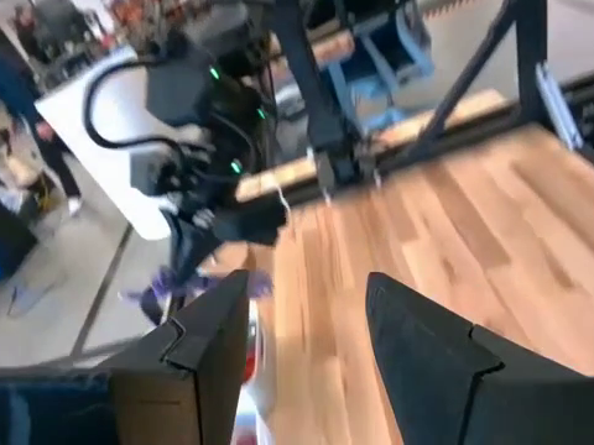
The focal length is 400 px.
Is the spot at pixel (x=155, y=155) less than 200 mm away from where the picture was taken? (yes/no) No.
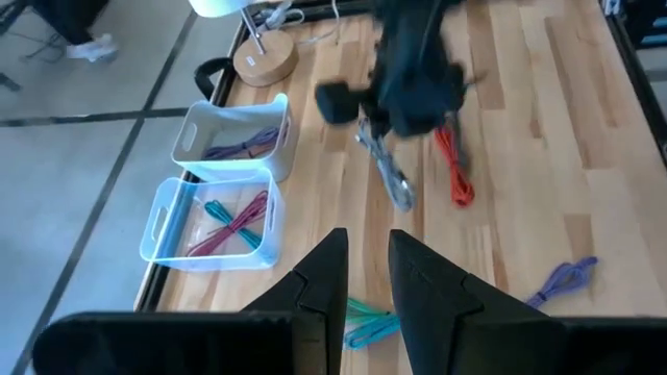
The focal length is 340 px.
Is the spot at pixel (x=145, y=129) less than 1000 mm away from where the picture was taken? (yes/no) No.
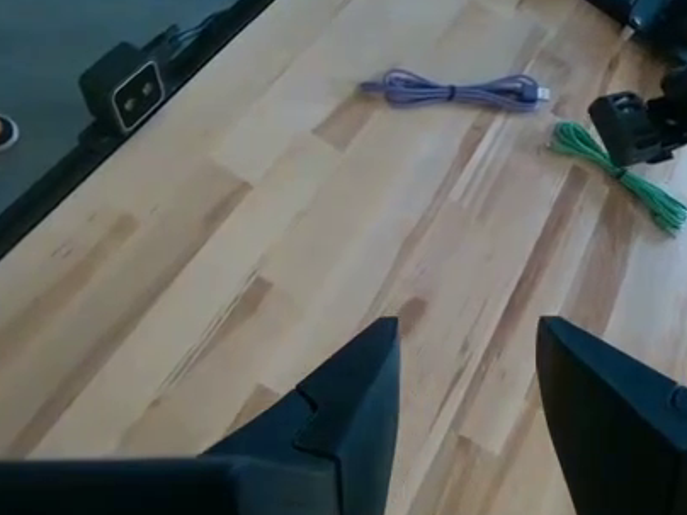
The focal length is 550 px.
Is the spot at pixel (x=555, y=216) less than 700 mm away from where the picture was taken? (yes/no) Yes.
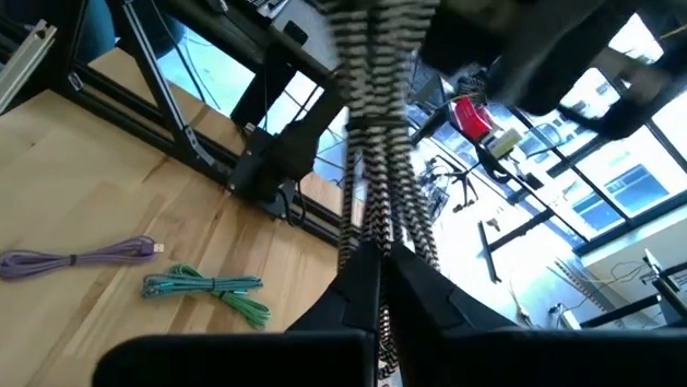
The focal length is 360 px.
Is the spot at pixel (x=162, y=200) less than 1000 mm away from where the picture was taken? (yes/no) Yes.
